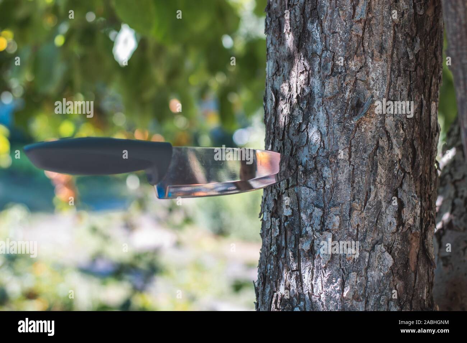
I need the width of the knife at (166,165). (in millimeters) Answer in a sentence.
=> The knife at (166,165) is approximately 46 mm in width.
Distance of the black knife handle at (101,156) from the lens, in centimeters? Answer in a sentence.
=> From the lens, the black knife handle at (101,156) is about 52.9 cm away.
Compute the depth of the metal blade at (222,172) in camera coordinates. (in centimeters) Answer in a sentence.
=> The depth of the metal blade at (222,172) is 56.2 cm.
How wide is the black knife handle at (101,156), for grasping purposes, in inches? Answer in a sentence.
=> The breadth of the black knife handle at (101,156) is about 1.2 in.
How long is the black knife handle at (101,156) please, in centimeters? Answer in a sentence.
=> In the real world, the longest dimension of the black knife handle at (101,156) is about 11.8 cm.
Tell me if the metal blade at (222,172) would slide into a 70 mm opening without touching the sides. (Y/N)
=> Y
